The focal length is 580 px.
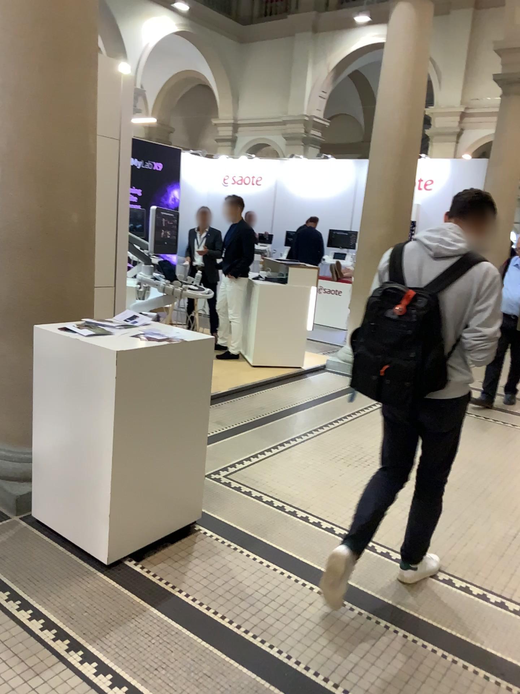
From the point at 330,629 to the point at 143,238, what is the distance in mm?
3280

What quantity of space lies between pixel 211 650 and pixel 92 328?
1.50 metres

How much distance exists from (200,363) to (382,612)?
136 centimetres

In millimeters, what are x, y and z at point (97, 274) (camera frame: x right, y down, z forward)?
(-1120, -487, 3945)

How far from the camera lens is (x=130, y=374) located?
2438 mm

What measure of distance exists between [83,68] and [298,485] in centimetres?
260

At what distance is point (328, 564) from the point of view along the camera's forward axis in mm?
2307

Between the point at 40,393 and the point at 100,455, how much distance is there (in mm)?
478

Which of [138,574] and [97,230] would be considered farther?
[97,230]

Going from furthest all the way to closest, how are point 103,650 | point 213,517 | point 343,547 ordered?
point 213,517, point 343,547, point 103,650

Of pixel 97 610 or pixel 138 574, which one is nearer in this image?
pixel 97 610

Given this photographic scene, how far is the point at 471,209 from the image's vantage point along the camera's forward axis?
7.66 feet

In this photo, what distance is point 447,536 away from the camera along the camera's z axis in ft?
10.2

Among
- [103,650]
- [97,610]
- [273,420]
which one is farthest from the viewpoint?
[273,420]

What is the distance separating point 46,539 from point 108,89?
247cm

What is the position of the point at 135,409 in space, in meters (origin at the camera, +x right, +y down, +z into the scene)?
(-0.55, 0.28, 2.50)

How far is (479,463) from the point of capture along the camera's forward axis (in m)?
4.15

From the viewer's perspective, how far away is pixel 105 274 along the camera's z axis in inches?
157

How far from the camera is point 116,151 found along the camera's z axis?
3924 mm

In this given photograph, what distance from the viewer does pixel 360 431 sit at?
14.9 feet

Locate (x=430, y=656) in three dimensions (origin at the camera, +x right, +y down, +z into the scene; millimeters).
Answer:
(647, 1186, 2199)

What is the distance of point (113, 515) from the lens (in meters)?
2.52

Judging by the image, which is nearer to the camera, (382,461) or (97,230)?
(382,461)
